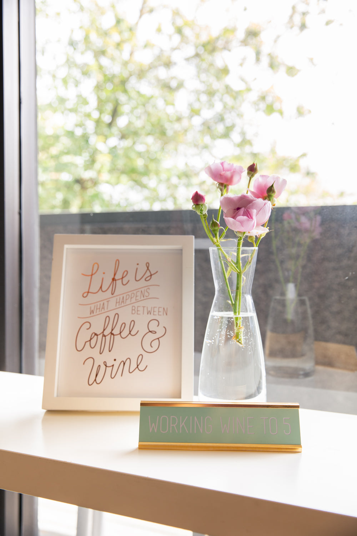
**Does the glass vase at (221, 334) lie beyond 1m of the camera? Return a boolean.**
false

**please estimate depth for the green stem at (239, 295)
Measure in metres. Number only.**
0.794

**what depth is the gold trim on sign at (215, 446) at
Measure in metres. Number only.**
0.707

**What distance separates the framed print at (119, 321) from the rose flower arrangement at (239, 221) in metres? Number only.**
0.235

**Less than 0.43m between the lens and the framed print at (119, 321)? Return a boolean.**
false

